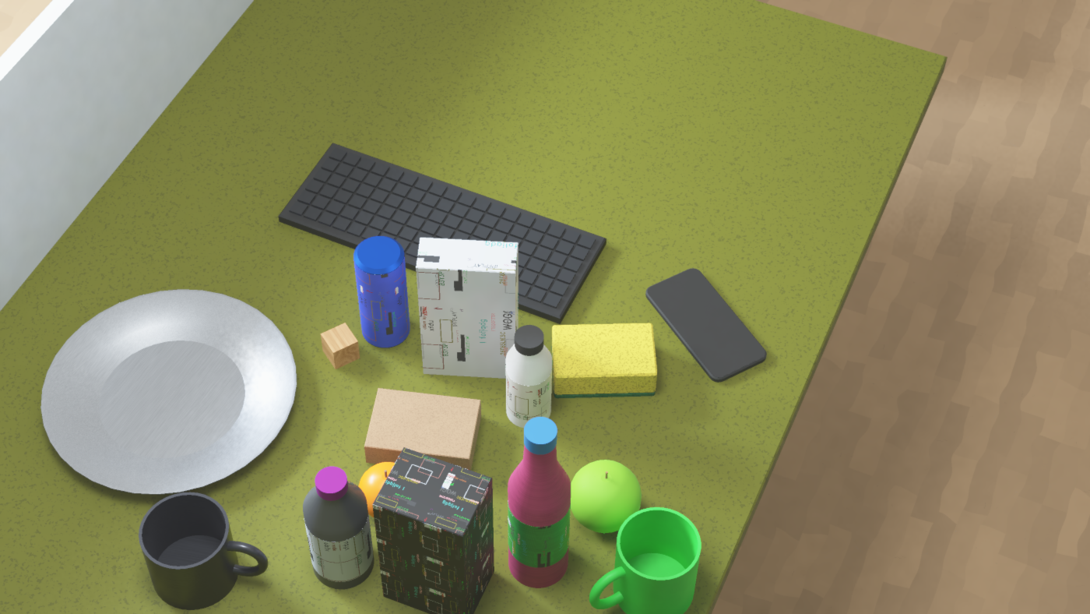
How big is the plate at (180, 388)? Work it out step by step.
Real size ≈ 26.7 cm
Endpoints: (44, 422), (294, 360)
Size in pixels = √((294 − 44)² + (422 − 360)²) = 258 px
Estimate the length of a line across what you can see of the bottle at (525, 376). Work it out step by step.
Real size ≈ 4.6 cm
Endpoints: (506, 376), (551, 376)
Size in pixels = 551 − 506 = 45 px
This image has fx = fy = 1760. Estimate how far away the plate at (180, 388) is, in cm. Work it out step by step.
Distance = focal length × real size ÷ size in pixels = 1760 × 26.7 ÷ 258 = 182.1 cm
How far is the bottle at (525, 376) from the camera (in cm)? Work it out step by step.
Distance = focal length × real size ÷ size in pixels = 1760 × 4.6 ÷ 45 = 179.9 cm
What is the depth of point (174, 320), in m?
1.936
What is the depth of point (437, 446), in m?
1.812
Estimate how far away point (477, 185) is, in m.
2.083
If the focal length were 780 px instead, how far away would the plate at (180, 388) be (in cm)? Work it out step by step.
Distance = focal length × real size ÷ size in pixels = 780 × 26.7 ÷ 258 = 80.7 cm
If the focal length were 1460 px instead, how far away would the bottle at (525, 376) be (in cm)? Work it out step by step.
Distance = focal length × real size ÷ size in pixels = 1460 × 4.6 ÷ 45 = 149.2 cm
